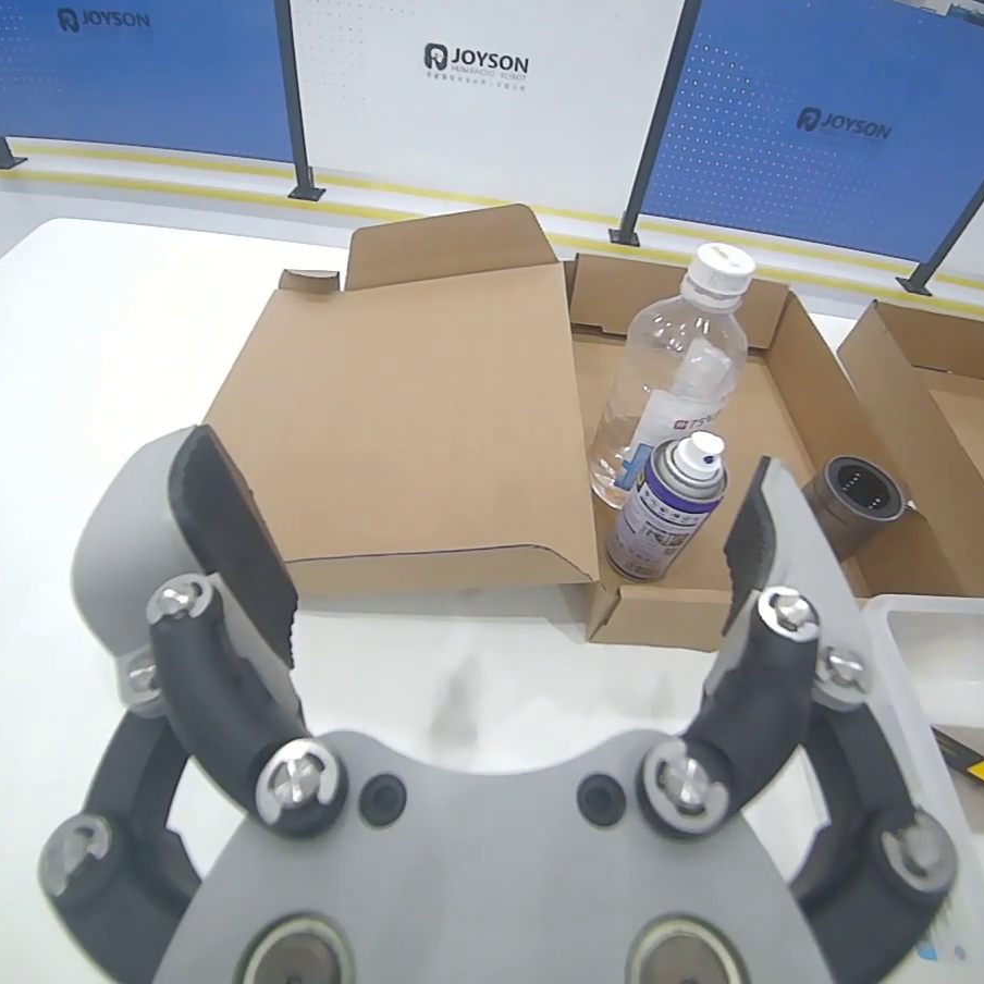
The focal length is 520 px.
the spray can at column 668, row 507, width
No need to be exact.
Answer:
0.04m
